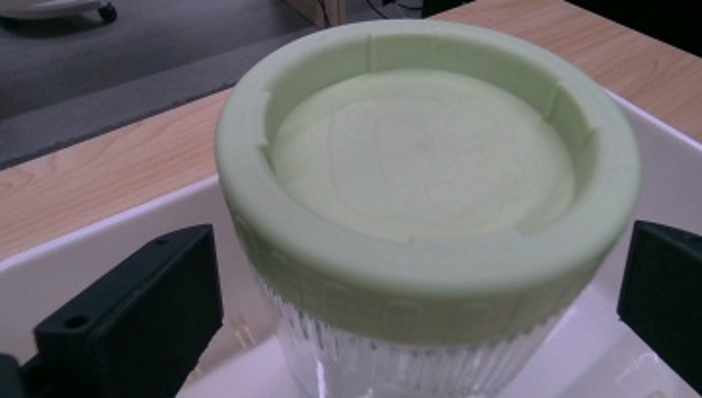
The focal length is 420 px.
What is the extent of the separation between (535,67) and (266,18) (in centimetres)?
180.8

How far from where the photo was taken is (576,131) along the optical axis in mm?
83

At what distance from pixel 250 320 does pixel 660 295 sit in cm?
16.3

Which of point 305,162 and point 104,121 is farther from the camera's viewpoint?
point 104,121

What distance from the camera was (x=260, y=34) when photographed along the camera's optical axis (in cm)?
164.5

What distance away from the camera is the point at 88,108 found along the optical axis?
4.412 ft

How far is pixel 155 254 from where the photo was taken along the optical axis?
7.6 cm

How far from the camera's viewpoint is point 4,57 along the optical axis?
60.65 inches

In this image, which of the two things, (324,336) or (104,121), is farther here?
(104,121)

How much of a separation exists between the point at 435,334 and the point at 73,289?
0.119 m

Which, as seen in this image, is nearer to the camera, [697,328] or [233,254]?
[697,328]

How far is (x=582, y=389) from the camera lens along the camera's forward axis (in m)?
0.175

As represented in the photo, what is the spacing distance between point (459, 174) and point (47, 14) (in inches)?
77.65

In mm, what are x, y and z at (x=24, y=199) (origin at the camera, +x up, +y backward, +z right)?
(-1, -262, -194)

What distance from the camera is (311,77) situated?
0.100 meters

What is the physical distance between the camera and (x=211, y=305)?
0.280 feet

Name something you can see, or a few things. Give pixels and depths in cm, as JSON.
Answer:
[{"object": "lid", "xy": [426, 162], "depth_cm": 8.7}, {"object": "tray", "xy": [693, 174], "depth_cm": 15.1}, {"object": "jar", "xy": [420, 272], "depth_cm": 5.7}]

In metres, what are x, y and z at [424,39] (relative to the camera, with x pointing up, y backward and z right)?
(0.039, -0.105, 0.018)
